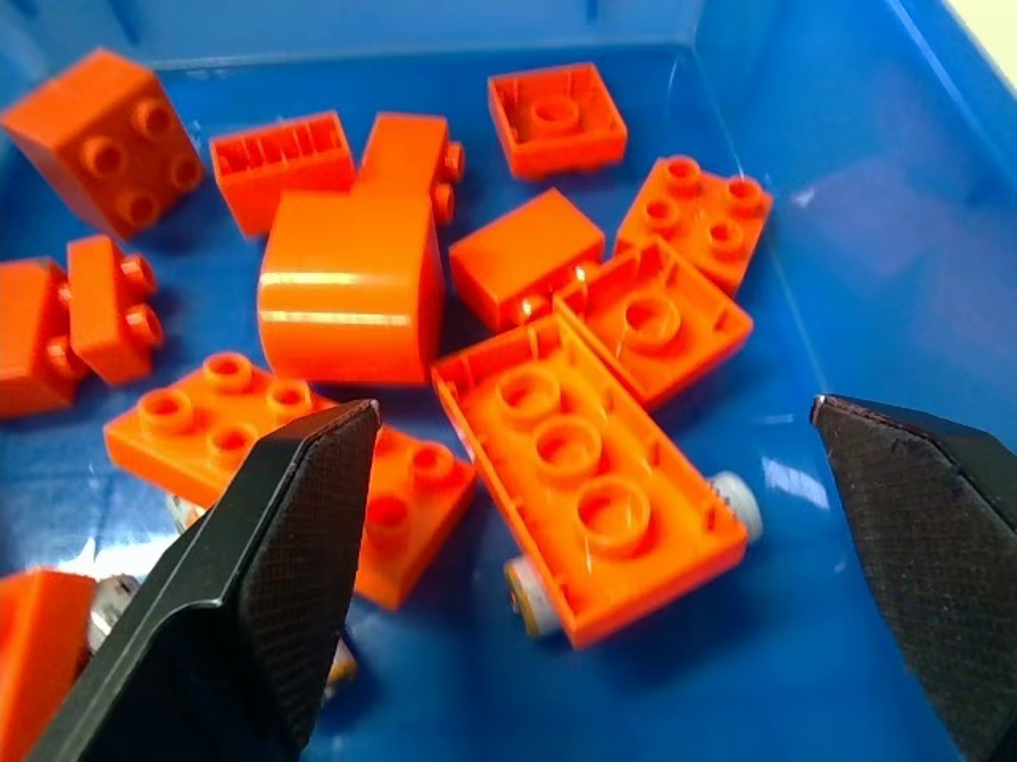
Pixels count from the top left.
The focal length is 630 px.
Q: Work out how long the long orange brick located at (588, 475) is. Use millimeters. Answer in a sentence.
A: Along its longest axis, the long orange brick located at (588, 475) measures 59mm.
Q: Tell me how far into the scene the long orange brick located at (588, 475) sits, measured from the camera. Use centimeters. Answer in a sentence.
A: The long orange brick located at (588, 475) sits 11.1cm from the camera.
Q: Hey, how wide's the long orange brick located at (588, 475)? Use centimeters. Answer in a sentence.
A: The long orange brick located at (588, 475) is approximately 3.1cm in width.
